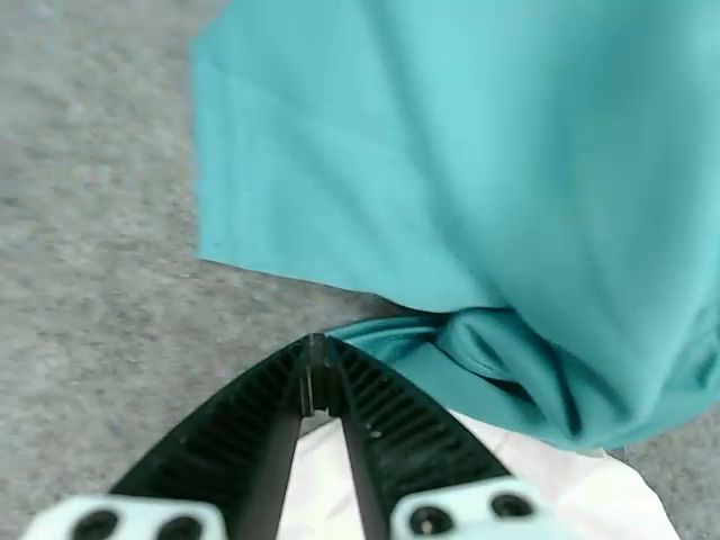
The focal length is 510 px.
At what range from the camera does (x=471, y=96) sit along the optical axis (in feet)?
0.36

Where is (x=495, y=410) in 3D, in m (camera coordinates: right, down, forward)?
(0.041, 0.040, 0.142)

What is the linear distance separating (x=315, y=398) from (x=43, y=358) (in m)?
0.10

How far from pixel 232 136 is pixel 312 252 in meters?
0.04

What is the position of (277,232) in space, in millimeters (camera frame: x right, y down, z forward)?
(-19, -9, 138)

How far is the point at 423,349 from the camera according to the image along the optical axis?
0.491 feet

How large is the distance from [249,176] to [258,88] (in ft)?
0.07

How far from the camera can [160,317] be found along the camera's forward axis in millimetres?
159

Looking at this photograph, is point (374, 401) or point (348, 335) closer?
point (374, 401)

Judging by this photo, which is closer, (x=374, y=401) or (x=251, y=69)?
(x=374, y=401)

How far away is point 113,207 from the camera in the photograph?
14.4 centimetres

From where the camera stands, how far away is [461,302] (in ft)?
0.42

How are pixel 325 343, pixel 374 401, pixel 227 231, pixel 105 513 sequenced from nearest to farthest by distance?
pixel 105 513
pixel 374 401
pixel 325 343
pixel 227 231

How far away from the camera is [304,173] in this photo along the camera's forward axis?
0.13 meters

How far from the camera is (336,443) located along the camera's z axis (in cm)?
17.7

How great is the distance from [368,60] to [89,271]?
0.333 ft

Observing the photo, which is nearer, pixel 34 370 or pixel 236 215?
pixel 236 215

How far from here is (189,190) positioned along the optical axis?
0.14m

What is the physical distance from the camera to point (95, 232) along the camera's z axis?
0.15 metres

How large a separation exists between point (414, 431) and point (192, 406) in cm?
10.2

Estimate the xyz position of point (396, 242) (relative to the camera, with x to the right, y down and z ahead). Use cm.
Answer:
(1.2, -0.6, 12.5)

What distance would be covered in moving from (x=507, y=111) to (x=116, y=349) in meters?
0.13

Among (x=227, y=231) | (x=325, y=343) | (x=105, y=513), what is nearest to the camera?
(x=105, y=513)
